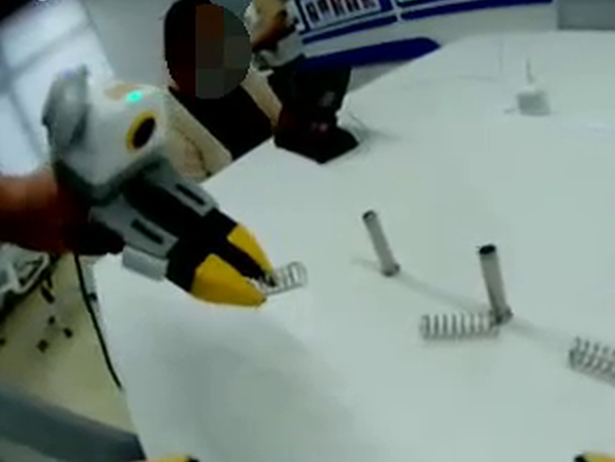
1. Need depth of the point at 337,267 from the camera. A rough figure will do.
about 39 centimeters
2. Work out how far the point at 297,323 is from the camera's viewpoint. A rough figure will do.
about 35 centimeters
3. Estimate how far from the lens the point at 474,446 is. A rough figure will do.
about 19 centimeters
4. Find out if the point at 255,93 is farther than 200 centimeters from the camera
nope
